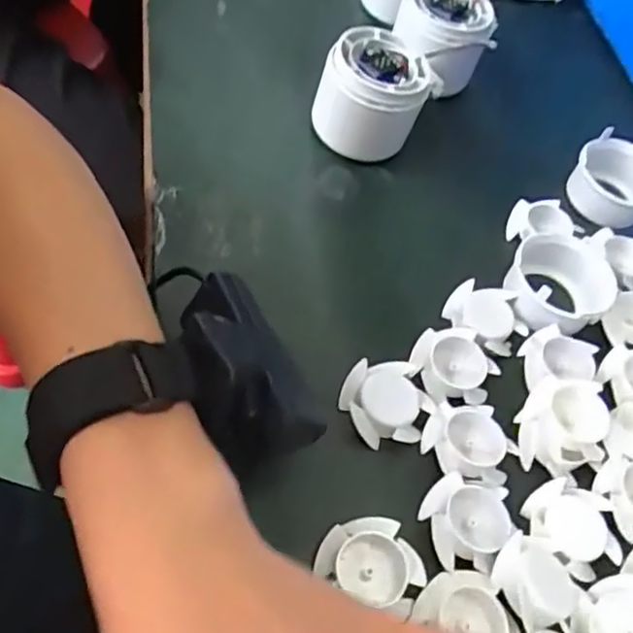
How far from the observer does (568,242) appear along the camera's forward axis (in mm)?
359

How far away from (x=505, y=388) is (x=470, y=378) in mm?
20

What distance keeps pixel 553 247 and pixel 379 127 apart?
0.377 feet

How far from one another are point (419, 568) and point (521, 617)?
1.69 inches

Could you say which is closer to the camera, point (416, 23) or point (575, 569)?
point (575, 569)

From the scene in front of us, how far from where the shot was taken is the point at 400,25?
43.7 cm

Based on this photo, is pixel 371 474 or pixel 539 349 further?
pixel 539 349

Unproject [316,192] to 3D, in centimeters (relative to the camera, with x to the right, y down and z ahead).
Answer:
(0.0, -6.9, 37.4)

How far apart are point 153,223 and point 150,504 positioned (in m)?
0.199

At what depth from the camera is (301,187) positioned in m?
0.380

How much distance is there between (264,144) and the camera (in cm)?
41.5

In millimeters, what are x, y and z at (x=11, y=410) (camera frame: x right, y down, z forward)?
(-463, 142, 1013)

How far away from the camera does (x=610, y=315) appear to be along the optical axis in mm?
358

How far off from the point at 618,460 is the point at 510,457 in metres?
0.054

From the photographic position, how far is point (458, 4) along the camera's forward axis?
42.3cm

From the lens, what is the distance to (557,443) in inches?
11.77

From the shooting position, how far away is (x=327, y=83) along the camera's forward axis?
0.363 m

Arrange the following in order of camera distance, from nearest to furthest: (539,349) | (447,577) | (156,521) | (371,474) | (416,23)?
(156,521)
(447,577)
(371,474)
(539,349)
(416,23)

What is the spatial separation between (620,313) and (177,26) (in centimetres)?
35.1

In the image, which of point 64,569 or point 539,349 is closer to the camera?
point 539,349

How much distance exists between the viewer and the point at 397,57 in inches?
14.49

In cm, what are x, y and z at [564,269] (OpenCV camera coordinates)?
(13.8, -2.6, 37.3)

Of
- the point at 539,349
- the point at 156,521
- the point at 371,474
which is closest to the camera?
the point at 156,521
